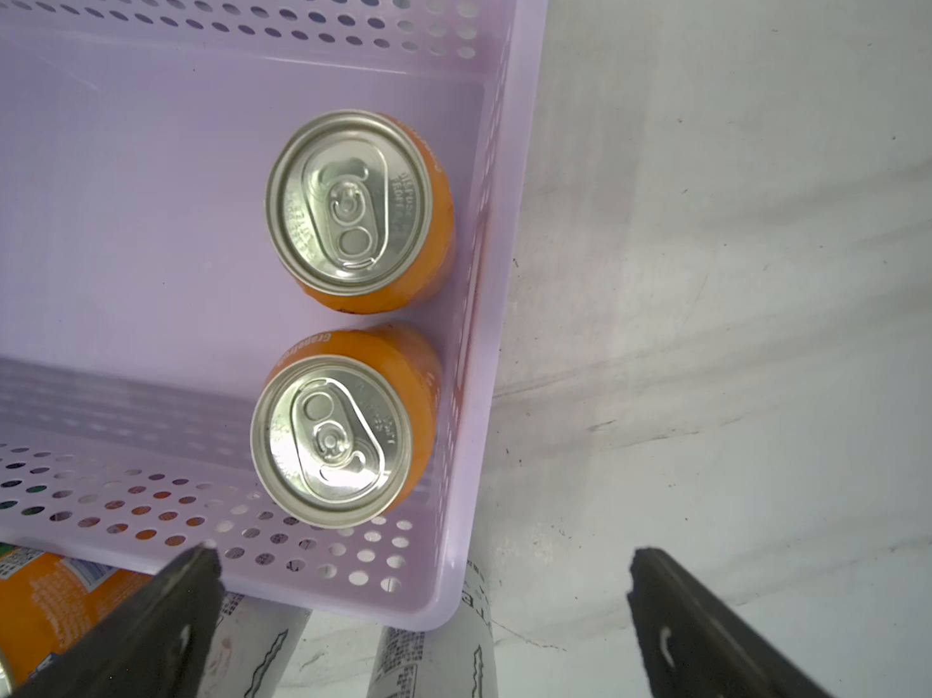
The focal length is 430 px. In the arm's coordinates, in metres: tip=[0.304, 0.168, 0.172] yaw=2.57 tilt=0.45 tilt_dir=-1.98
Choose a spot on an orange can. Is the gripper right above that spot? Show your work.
Orange can: at (346, 409)
Where the gripper would land: (443, 458)
Offset right in the image ≈ -0.031 m
Offset up in the image ≈ 0.025 m
Image right, in the arm's axes = (cos(yaw), sin(yaw)) = (cos(2.57), sin(2.57)) = (-0.841, 0.541)
Image up, in the arm's axes = (-sin(yaw), cos(yaw)) = (-0.541, -0.841)
Move = offset right × image right + offset up × image up = -0.031 × (-0.841, 0.541) + 0.025 × (-0.541, -0.841) = (0.013, -0.038) m
Target = tip + move = (0.304, 0.168) + (0.013, -0.038) = (0.317, 0.130) m
Distance to move = √(0.013² + (-0.038)²) = 0.040 m
Lined up (within 0.02 m)? 0.040 ≥ 0.02, so no
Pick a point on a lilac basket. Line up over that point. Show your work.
Lilac basket: at (71, 97)
Where the gripper would land: (443, 458)
Offset right in the image ≈ -0.230 m
Offset up in the image ≈ 0.176 m
Image right, in the arm's axes = (cos(yaw), sin(yaw)) = (cos(2.57), sin(2.57)) = (-0.841, 0.541)
Image up, in the arm's axes = (-sin(yaw), cos(yaw)) = (-0.541, -0.841)
Move = offset right × image right + offset up × image up = -0.230 × (-0.841, 0.541) + 0.176 × (-0.541, -0.841) = (0.098, -0.272) m
Target = tip + move = (0.304, 0.168) + (0.098, -0.272) = (0.402, -0.104) m
Distance to move = √(0.098² + (-0.272)²) = 0.289 m
Lined up before moving (within 0.02 m)? 0.289 ≥ 0.02, so no
